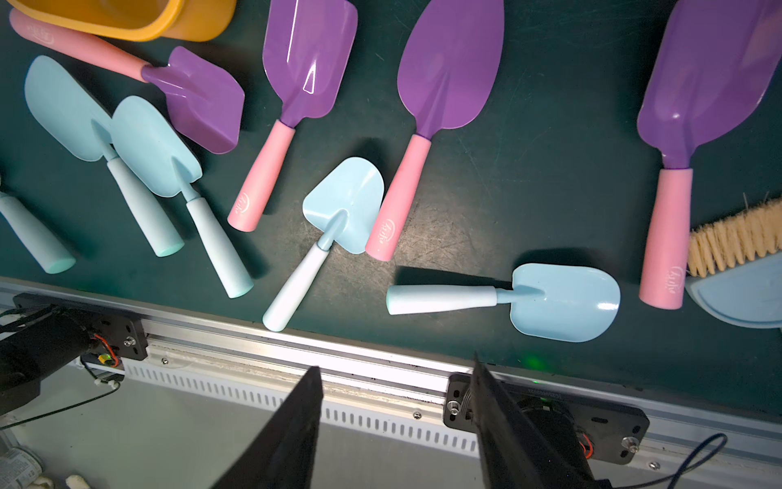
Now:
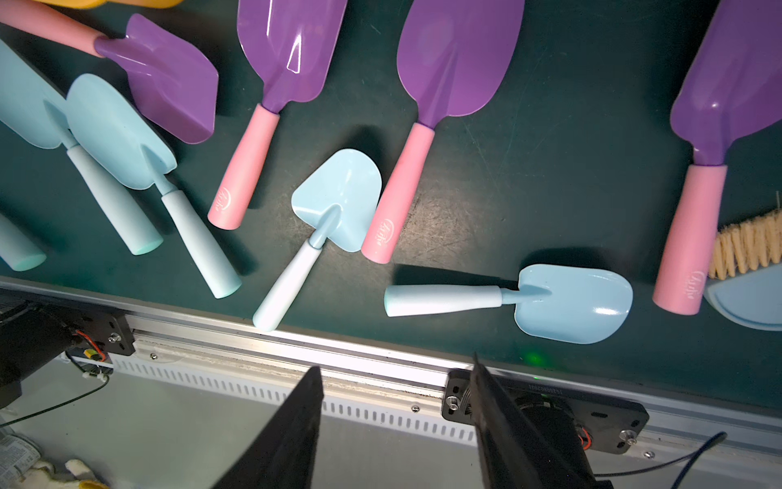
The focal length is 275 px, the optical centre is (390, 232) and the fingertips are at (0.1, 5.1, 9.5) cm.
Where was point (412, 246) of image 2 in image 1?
[413, 248]
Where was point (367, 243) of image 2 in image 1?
[371, 243]
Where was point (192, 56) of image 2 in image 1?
[223, 80]
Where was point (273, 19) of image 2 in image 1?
[293, 47]
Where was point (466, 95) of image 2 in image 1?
[458, 108]
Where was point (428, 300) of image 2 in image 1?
[427, 299]
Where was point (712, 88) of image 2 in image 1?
[672, 101]
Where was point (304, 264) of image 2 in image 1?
[312, 266]
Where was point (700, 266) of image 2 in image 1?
[678, 262]
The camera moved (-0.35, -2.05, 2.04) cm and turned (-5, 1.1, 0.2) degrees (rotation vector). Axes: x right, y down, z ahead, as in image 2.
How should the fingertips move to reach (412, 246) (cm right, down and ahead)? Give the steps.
In image 1: (413, 248)
Lens distortion: small
Without the rotation = (413, 248) rotated by (5, -1.1, -0.2) degrees = (408, 224)
Shift in y = 224 − 246 = -22 px
Pixels from centre = 224 − 232 = -8 px
Depth = (focal length × move down − pixels from centre × move ahead) / shift = (275 × (-2.05) − (-8) × 2.04) / (-22) = (-563.75 − (-16.32)) / (-22) = -547.43 / (-22) = 24.9 cm
Right of the camera = (x − centre x) × depth / focal length = (412 − 390) × 24.9 / 275 = 2.0 cm
Down from the camera = (y − centre y) × depth / focal length = (246 − 232) × 24.9 / 275 = 1.3 cm
From the fingertips = (right, down, depth) − fingertips = (2.0, 1.3, 24.9) − (0.1, 5.1, 9.5) = (1.9, -3.8, 15.4) cm
Would closing now pinch that exact spot? no
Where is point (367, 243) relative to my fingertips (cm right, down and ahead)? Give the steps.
In image 1: (371, 243)
Lens distortion: small
Without the rotation = (371, 243) rotated by (5, -1.1, -0.2) degrees = (366, 219)
Shift in y = 219 − 243 = -24 px
Pixels from centre = 219 − 232 = -13 px
Depth = (focal length × move down − pixels from centre × move ahead) / shift = (275 × (-2.05) − (-13) × 2.04) / (-24) = (-563.75 − (-26.52)) / (-24) = -537.23 / (-24) = 22.4 cm
Right of the camera = (x − centre x) × depth / focal length = (367 − 390) × 22.4 / 275 = -1.9 cm
Down from the camera = (y − centre y) × depth / focal length = (243 − 232) × 22.4 / 275 = 0.9 cm
From the fingertips = (right, down, depth) − fingertips = (-1.9, 0.9, 22.4) − (0.1, 5.1, 9.5) = (-2.0, -4.2, 12.9) cm
Would closing now pinch that exact spot? no
